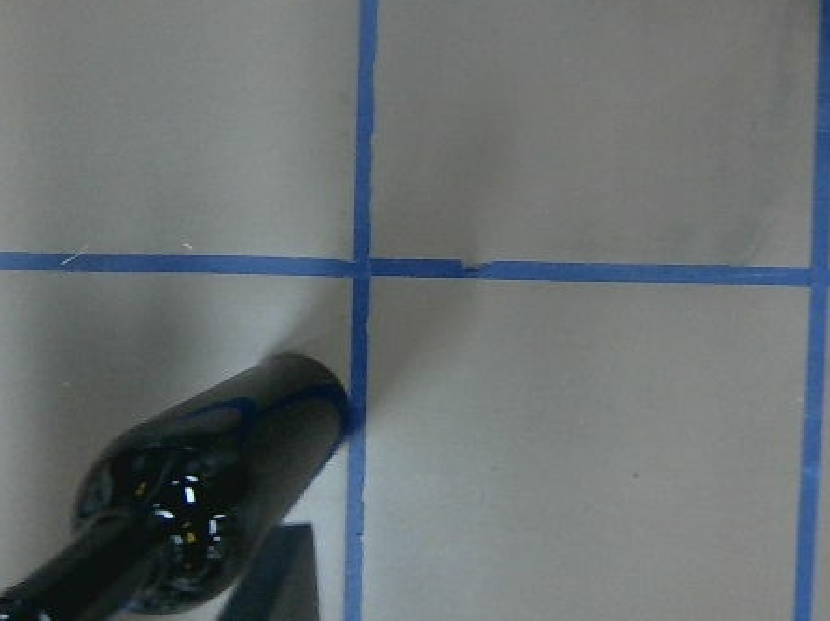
Question: How much lateral travel brings the tool tip in line with the bottle at [179, 498] in m?
Answer: 0.129m left.

Question: How far is the bottle at [179, 498] from me, looking through this camera in m?
Answer: 0.304m.

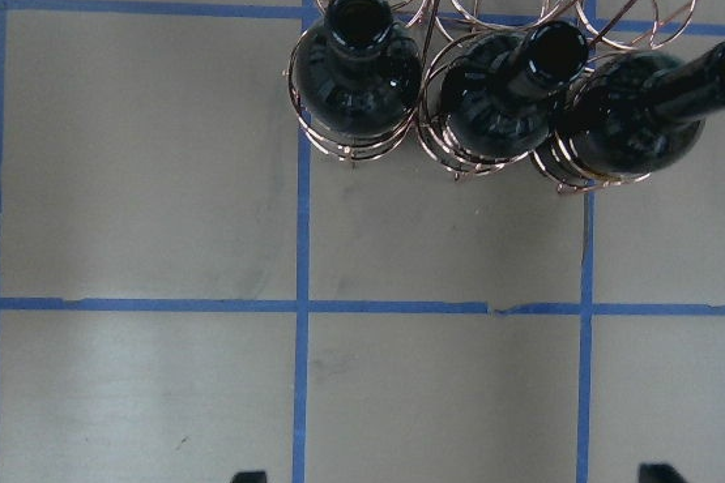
Question: How much lateral travel brings the tool tip in line with the bottle at [365, 97] in m?
Answer: 0.034m left.

Question: How far is the bottle at [365, 97] from me, looking through this camera in m?
Answer: 0.326m.

